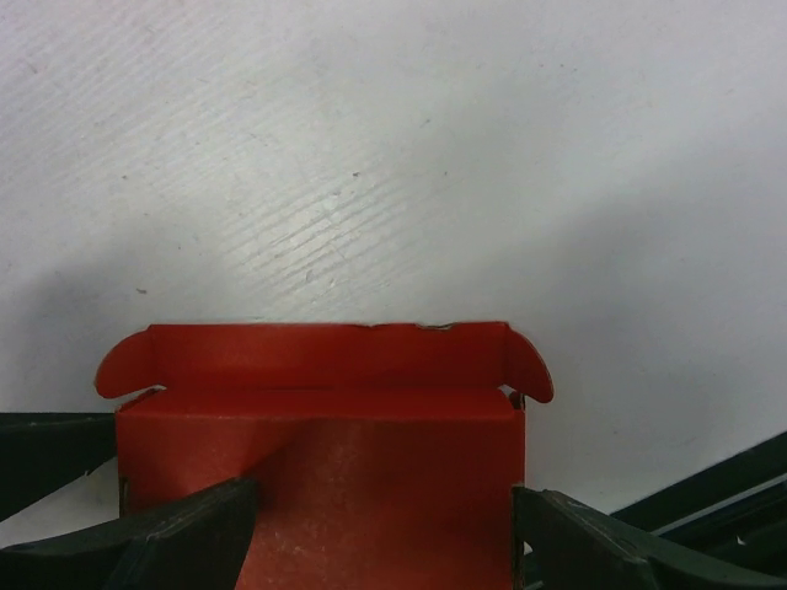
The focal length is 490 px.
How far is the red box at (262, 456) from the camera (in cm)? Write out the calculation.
Real size ≈ 11.5 cm
Opposite edges: (118, 456), (523, 456)
Size in the image = 523 − 118 = 405 px
Distance from the camera = focal length × real size ÷ size in the image = 490 × 11.5 ÷ 405 = 13.9 cm
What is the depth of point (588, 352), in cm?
15.3
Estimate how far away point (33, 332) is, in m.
0.161
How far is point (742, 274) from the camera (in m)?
0.147
